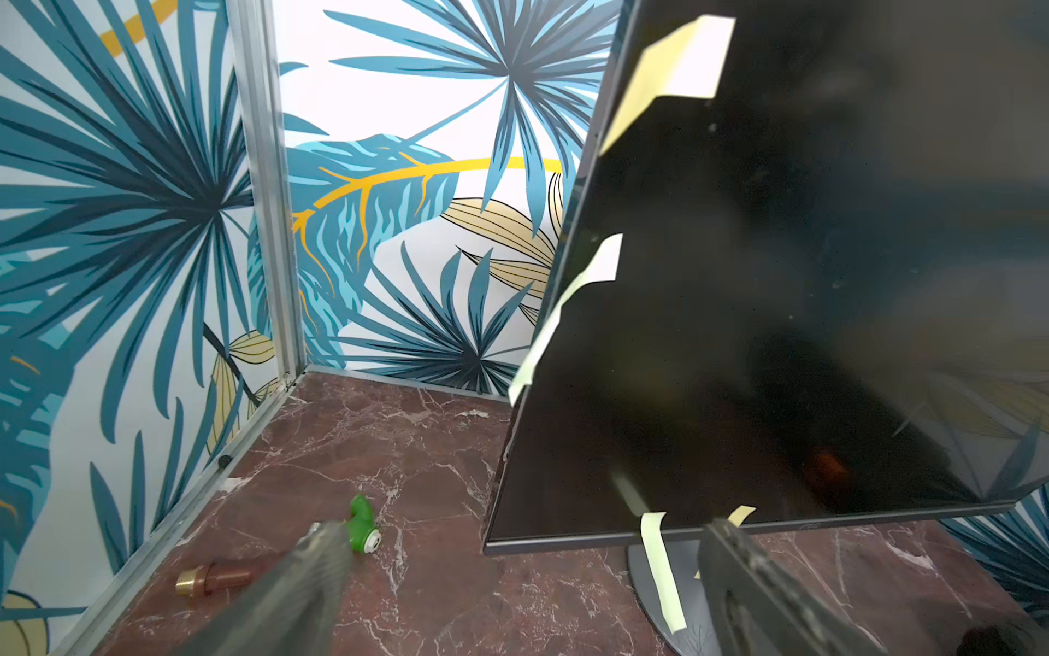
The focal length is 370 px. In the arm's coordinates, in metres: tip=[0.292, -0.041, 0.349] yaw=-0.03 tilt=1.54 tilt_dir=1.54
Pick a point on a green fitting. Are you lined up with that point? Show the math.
Green fitting: at (362, 531)
Going straight down, the gripper lands: below the picture
Gap right in the picture ≈ -0.102 m
Gap up in the picture ≈ 0.191 m
Picture right, in the arm's axes = (cos(yaw), sin(yaw)) = (cos(-0.03), sin(-0.03)) = (1.000, -0.030)
Picture up, in the arm's axes = (-sin(yaw), cos(yaw)) = (0.030, 1.000)
Move = gap right · picture right + gap up · picture up = -0.102 · (1.000, -0.030) + 0.191 · (0.030, 1.000) = (-0.096, 0.194) m
Goal = tip + move = (0.292, -0.041) + (-0.096, 0.194) = (0.196, 0.153) m
Length of the move = √((-0.096)² + 0.194²) = 0.216 m
Lined up (within 0.02 m)? 0.216 ≥ 0.02, so no
